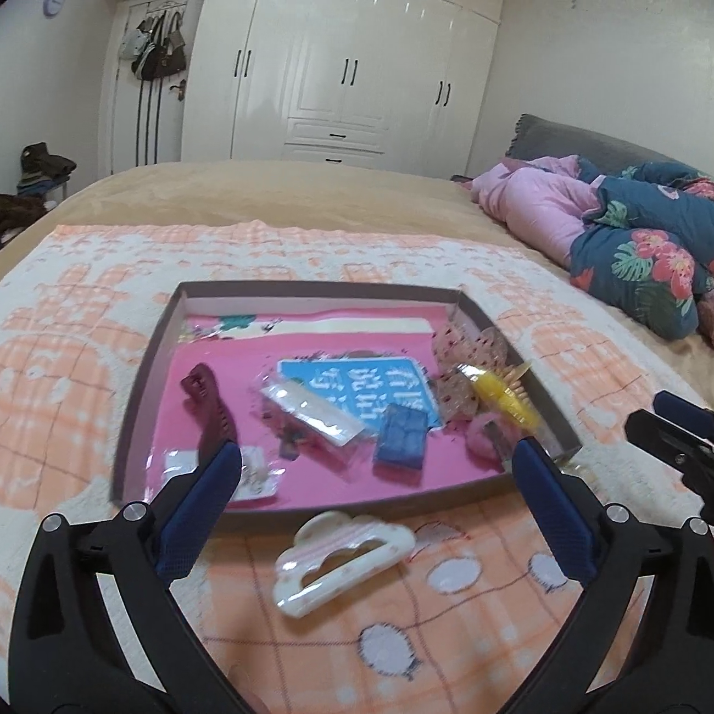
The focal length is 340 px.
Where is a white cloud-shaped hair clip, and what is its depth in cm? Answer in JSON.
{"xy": [340, 561], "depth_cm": 14.4}
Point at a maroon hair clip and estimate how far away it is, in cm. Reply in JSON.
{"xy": [208, 410], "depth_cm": 19.1}
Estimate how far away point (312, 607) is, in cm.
11.6
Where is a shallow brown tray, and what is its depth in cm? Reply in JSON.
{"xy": [148, 352], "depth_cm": 20.4}
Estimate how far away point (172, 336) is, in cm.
25.7
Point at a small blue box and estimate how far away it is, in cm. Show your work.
Pixel: (400, 442)
Endpoints: (379, 431), (425, 441)
Apparent size = √((425 - 379)² + (441 - 431)²) = 47 px
True size ≈ 3.0 cm
Depth = focal length × true size / apparent size = 340 × 3.0 / 47 = 21.7 cm
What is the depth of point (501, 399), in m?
0.232
